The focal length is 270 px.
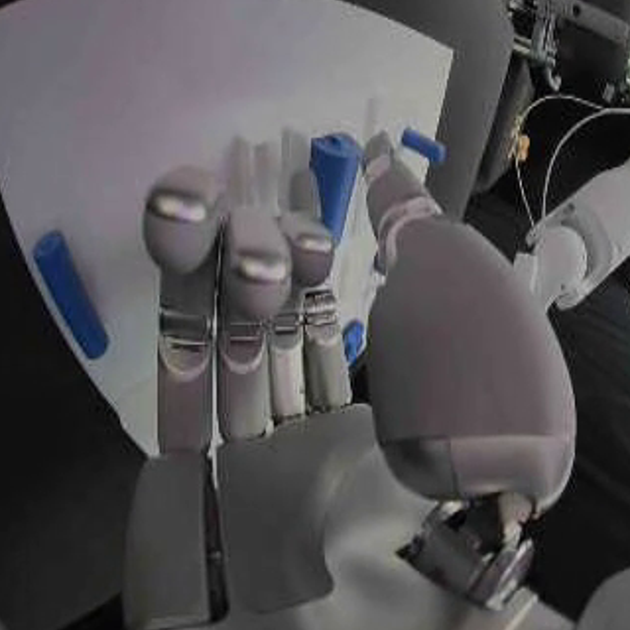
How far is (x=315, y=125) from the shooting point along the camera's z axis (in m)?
0.150

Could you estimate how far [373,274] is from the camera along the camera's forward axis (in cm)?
32.9

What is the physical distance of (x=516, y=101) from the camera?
0.903 meters

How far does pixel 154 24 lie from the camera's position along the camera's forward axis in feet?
0.224

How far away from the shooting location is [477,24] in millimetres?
221

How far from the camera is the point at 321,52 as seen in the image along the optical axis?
0.123 m

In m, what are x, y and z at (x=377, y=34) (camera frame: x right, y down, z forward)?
(0.041, -0.159, 0.139)

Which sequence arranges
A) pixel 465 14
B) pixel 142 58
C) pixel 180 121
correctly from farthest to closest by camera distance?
1. pixel 465 14
2. pixel 180 121
3. pixel 142 58

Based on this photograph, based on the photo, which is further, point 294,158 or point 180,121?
point 294,158

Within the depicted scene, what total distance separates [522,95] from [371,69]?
1.539 meters

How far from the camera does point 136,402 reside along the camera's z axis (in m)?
0.157

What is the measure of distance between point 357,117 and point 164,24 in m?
0.141

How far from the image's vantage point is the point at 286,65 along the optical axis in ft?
0.378

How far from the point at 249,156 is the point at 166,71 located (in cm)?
5.8

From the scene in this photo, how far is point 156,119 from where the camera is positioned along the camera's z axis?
0.297ft

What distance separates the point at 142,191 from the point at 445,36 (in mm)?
307

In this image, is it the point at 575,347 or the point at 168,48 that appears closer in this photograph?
the point at 168,48

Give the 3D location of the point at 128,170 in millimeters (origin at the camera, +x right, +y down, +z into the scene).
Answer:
(-84, -46, 94)

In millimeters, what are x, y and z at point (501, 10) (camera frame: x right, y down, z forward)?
(312, -406, 245)

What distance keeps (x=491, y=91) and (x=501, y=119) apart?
0.926m

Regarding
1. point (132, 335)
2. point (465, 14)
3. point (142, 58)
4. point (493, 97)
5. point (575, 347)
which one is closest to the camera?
point (142, 58)

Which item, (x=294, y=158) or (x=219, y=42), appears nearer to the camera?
(x=219, y=42)
